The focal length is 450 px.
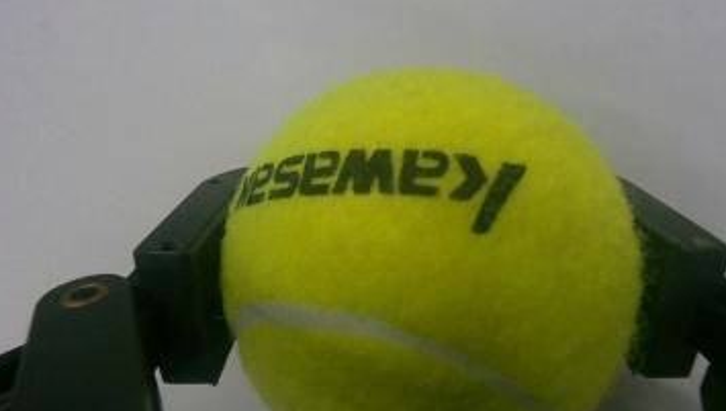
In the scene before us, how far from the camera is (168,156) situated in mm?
140

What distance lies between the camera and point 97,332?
0.201 ft

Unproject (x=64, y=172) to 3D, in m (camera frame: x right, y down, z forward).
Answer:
(-0.097, -0.011, 0.147)

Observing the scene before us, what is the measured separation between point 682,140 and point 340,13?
4.13 inches

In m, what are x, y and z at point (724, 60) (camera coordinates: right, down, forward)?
(0.094, -0.038, 0.112)

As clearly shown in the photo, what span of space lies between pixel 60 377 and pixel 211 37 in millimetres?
126

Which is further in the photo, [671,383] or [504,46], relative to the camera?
[504,46]

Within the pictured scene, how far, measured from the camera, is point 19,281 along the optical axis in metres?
0.137

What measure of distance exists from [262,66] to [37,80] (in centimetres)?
8.7

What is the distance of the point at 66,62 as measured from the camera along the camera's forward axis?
0.163m

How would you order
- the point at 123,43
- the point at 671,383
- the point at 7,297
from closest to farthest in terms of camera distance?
1. the point at 671,383
2. the point at 7,297
3. the point at 123,43

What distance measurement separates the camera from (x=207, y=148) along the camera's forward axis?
0.453 ft

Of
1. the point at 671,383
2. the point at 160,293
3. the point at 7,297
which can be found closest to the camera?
the point at 160,293

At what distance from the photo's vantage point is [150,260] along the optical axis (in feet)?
0.231

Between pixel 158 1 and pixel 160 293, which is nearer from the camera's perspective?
pixel 160 293

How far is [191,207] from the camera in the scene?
0.084 meters

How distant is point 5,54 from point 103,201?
84 mm

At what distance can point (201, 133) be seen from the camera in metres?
0.140

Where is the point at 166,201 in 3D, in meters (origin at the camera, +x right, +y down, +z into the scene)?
(-0.059, -0.001, 0.135)

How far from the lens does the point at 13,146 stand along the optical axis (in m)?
0.155

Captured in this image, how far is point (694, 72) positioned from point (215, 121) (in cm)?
13.6

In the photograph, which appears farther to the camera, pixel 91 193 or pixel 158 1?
pixel 158 1

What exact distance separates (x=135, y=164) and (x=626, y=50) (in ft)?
0.487
